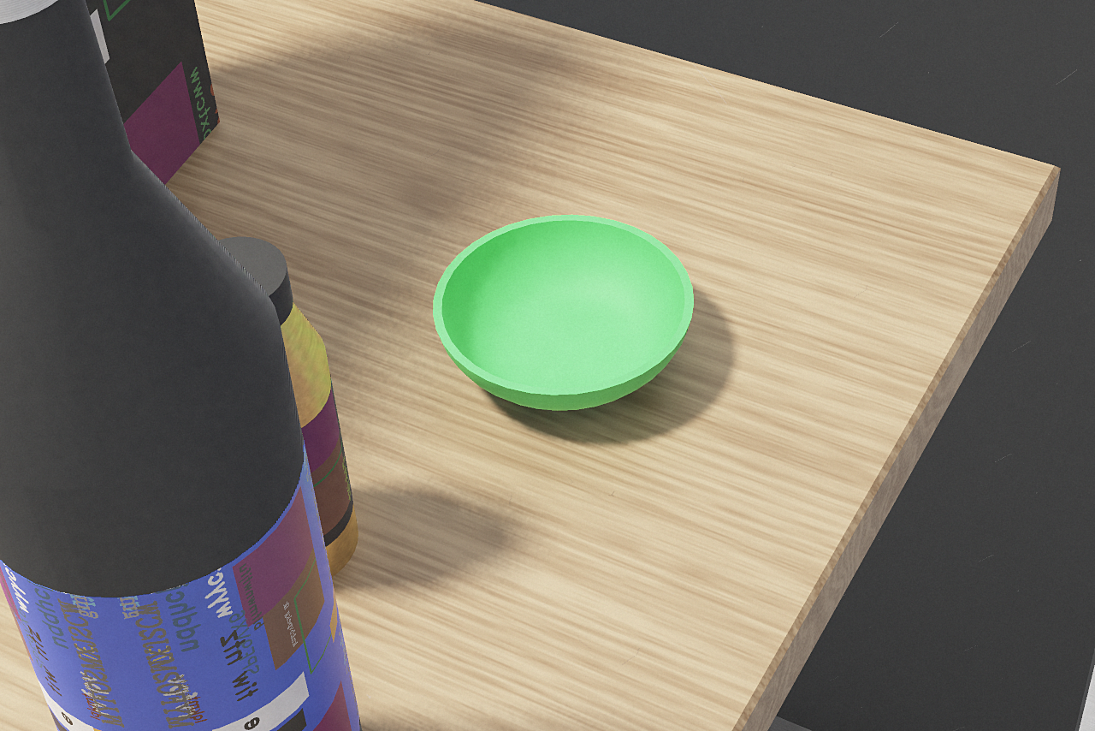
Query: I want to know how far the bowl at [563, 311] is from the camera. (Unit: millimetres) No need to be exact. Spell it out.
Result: Seven hundred one millimetres
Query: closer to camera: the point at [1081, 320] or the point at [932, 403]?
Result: The point at [932, 403]
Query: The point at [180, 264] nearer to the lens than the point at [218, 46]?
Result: Yes
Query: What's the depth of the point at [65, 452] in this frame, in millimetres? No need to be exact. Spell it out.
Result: Four hundred five millimetres
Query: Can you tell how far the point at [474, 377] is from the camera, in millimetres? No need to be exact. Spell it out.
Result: Six hundred fifty-four millimetres
